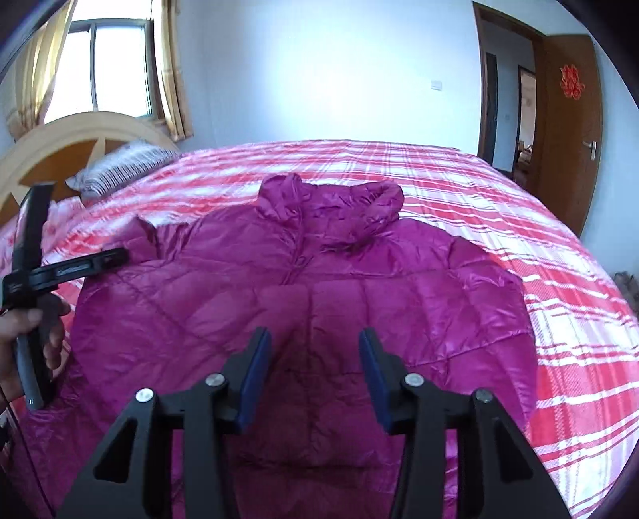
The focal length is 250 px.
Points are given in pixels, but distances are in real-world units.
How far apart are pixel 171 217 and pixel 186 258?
262mm

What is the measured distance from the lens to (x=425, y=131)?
60.61 inches

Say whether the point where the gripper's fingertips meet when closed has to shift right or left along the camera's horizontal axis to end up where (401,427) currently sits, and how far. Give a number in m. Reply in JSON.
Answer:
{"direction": "right", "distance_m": 0.027}

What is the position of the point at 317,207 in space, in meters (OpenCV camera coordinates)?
(0.009, -0.079, 0.310)

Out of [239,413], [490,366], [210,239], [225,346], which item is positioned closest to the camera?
[239,413]

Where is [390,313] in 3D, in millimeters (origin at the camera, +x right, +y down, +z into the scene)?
(58, 32, 172)

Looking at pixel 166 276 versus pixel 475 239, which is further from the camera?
pixel 475 239

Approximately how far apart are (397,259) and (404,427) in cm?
18.4

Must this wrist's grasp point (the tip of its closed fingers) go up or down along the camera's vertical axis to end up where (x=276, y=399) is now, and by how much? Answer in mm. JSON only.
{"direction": "down", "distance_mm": 41}

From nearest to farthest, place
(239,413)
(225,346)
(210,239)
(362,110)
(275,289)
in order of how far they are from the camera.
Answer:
(239,413) < (225,346) < (275,289) < (210,239) < (362,110)

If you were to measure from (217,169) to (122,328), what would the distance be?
66.4 cm

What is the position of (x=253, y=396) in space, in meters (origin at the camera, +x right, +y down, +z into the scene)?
(-0.020, 0.045, 0.078)

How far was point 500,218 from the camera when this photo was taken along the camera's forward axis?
36.6cm

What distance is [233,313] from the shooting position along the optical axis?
0.597ft

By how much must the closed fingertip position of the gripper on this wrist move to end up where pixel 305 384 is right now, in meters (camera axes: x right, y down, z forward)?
(-0.004, 0.034, 0.010)

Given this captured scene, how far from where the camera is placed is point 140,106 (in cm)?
97.8

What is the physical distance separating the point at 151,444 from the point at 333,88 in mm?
2106

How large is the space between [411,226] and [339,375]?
194 mm

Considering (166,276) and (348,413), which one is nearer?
(348,413)

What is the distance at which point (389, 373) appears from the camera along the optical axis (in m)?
0.08

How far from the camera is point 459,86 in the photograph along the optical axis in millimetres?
1219

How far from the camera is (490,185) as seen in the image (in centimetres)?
53.2

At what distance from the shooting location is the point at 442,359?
0.442 ft

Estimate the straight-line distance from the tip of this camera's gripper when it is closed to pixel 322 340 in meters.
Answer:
0.04

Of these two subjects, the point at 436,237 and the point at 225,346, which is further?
the point at 436,237

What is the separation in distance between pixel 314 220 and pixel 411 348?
7.60 inches

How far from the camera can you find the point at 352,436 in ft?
0.35
